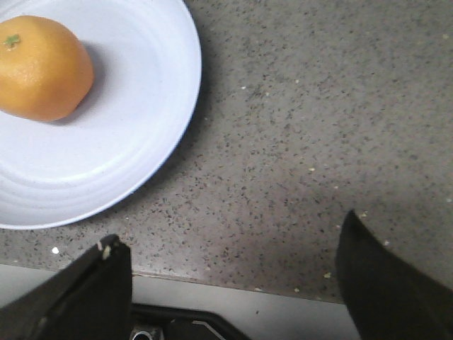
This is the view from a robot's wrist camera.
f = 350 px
Is the plate near (68, 168) at a distance of more than 36 centimeters from the gripper's fingertips, in a straight line?
=> no
is the orange near (46, 66) left of your jaws?
=> yes
which way vertically in the image should the gripper go to back away from the orange near (46, 66), down or up?
=> down
Would going 20 centimeters forward take the gripper's fingertips beyond the orange near (46, 66)?
=> yes
